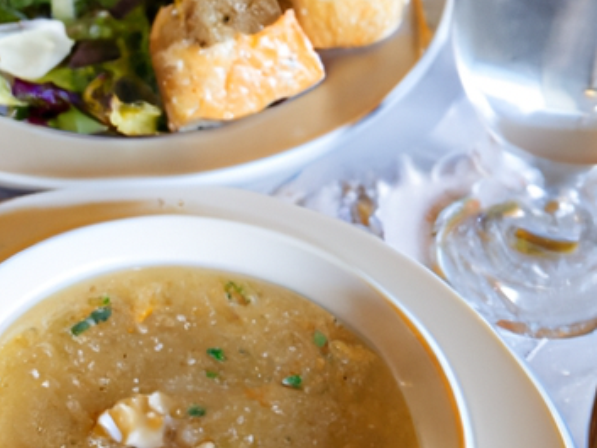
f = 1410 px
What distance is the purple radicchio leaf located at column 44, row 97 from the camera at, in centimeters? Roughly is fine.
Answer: About 47 centimetres.
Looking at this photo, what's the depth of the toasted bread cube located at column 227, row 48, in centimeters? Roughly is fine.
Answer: About 45 centimetres.
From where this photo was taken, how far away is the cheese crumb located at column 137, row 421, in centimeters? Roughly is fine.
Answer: About 35 centimetres.
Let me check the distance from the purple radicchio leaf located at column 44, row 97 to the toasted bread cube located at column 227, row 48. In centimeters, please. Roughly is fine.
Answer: About 6 centimetres.
